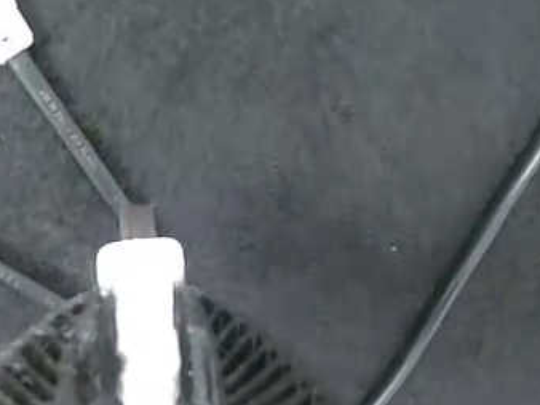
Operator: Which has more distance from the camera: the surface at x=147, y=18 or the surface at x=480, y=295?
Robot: The surface at x=480, y=295, it's more distant.
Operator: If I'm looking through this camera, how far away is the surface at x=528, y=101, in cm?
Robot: Maybe 17.3 cm.
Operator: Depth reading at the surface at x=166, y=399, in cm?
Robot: That's 12.2 cm.
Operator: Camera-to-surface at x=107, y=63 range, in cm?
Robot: The camera is 15.7 cm from the surface at x=107, y=63.
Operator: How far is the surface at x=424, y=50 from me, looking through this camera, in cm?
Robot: It's about 16.6 cm away.
